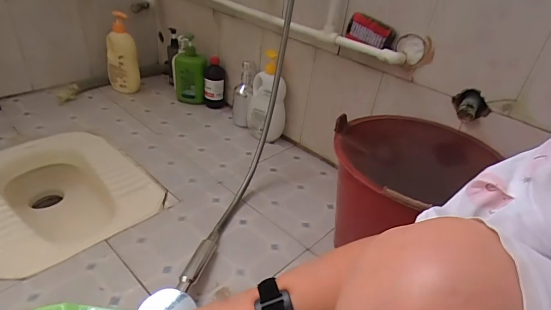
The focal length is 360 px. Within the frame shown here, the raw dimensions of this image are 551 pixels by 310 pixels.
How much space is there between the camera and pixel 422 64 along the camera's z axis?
0.759 metres

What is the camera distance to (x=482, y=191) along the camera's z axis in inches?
10.48

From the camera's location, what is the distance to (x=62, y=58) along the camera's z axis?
4.067ft

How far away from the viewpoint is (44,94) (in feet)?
3.909

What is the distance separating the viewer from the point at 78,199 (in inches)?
42.11

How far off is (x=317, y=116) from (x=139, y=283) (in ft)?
2.190

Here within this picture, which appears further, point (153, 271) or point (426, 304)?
point (153, 271)

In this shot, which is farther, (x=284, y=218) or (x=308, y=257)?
(x=284, y=218)

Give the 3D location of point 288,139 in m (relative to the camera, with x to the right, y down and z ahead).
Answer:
(0.039, -0.050, 1.116)

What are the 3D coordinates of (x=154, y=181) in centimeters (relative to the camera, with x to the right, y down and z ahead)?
(-30.8, 6.7, 91.0)

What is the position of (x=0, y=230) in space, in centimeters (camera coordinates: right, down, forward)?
(-56.7, 15.7, 73.4)

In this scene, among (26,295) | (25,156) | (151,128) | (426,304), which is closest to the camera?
(426,304)

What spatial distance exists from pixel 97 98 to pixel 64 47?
0.220 metres

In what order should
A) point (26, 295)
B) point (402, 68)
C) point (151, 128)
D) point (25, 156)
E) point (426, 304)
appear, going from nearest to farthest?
point (426, 304)
point (26, 295)
point (402, 68)
point (25, 156)
point (151, 128)

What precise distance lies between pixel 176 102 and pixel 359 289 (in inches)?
44.26

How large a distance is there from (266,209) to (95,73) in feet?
2.926

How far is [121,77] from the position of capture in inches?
48.41

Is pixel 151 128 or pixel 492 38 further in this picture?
pixel 151 128

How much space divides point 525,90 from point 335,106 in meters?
0.463

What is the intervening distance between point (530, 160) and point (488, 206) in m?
0.046

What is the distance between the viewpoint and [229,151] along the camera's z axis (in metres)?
1.040

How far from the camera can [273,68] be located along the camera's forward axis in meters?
0.992

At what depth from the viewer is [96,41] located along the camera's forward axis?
1.265 m
